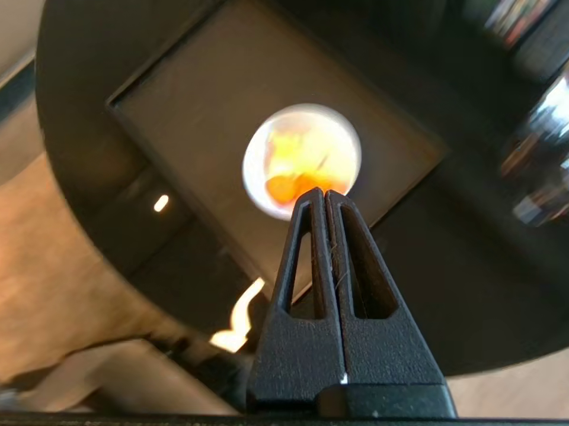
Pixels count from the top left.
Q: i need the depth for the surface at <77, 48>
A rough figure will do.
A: Approx. 545 mm
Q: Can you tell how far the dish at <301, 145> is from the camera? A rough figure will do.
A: Approx. 421 mm
